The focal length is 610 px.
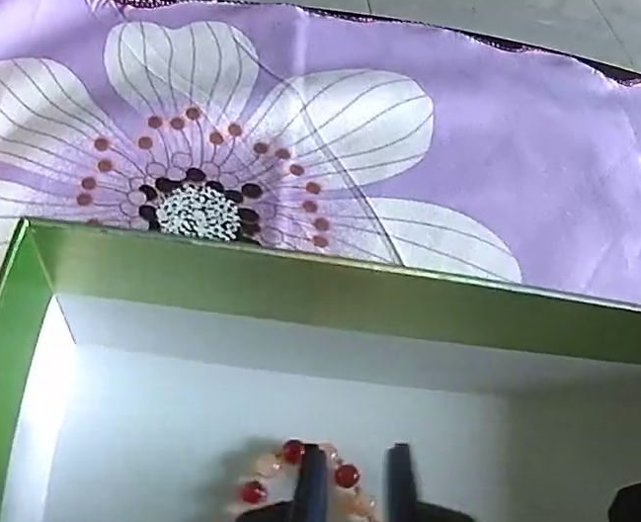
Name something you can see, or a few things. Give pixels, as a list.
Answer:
- red-and-pink bead bracelet (254, 491)

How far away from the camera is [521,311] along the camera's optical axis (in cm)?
15.9

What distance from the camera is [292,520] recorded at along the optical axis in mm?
90

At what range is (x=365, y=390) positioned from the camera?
0.675 feet

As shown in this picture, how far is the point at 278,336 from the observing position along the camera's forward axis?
17.9cm

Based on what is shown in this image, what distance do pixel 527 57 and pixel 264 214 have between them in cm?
20.4

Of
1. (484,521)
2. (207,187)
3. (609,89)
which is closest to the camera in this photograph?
(484,521)

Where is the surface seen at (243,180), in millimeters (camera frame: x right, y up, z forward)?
(-32, 33, 249)

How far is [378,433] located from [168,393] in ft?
0.235

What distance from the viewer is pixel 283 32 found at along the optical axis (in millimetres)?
298

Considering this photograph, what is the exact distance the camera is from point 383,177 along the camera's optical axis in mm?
264

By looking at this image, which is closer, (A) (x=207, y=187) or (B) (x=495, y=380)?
(B) (x=495, y=380)

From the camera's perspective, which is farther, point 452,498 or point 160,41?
point 160,41

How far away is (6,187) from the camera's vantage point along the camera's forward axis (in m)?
0.223

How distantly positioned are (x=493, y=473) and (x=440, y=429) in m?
0.025

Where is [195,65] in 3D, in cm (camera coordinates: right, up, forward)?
(-6.0, 9.4, 27.7)

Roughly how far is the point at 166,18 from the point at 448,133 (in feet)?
0.514

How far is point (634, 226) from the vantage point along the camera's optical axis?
0.925 feet
